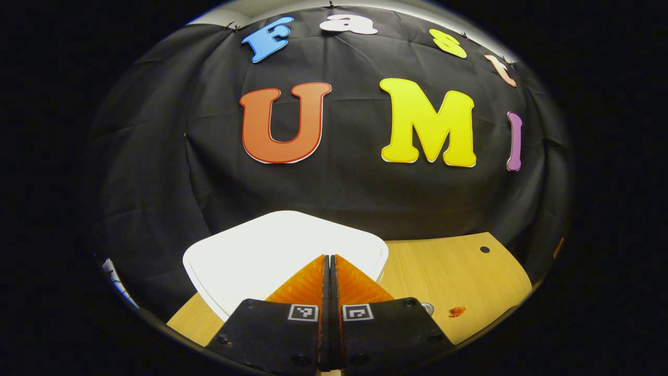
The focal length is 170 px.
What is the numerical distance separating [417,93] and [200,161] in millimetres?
808

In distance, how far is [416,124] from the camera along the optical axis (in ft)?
1.339

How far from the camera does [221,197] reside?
55.8 cm

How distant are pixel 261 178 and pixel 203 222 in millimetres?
375

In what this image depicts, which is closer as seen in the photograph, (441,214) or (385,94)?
(385,94)

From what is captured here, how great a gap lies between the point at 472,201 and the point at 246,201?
0.862 meters

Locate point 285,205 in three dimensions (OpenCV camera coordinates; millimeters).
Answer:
(-160, 51, 544)

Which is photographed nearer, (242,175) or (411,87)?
(411,87)

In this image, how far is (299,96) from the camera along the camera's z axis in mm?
428

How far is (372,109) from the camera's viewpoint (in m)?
0.418

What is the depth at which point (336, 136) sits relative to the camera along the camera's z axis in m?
0.456

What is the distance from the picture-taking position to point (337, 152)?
470mm

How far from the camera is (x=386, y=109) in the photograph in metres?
0.411

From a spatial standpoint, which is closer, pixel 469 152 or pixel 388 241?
pixel 469 152

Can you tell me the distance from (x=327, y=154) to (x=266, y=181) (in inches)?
8.85

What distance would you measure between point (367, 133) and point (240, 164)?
0.428 meters

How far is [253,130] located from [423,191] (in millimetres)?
590

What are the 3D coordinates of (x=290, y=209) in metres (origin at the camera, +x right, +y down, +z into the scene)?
(-0.141, 0.065, 0.546)

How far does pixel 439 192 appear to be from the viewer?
0.469 metres

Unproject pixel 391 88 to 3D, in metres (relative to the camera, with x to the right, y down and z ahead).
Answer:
(0.174, -0.351, 0.384)

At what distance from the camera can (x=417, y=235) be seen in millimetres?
556
